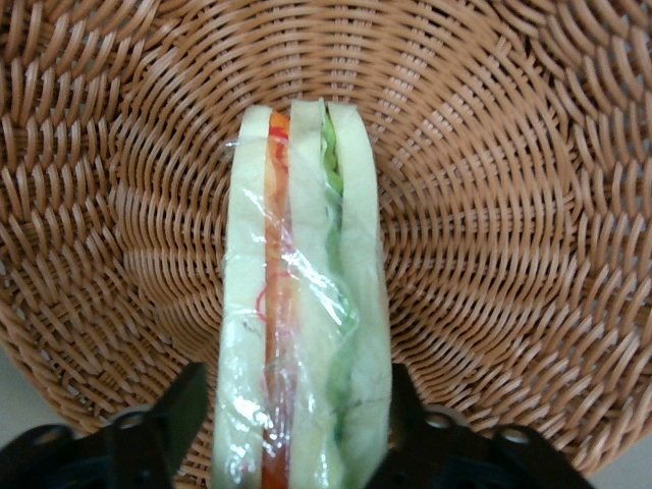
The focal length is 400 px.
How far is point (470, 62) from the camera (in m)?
0.157
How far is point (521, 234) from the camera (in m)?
0.178
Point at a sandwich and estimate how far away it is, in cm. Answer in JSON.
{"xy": [301, 307], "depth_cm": 11.3}
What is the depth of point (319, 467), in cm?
10.3
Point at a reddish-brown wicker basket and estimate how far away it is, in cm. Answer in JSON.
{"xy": [489, 204], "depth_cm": 17.4}
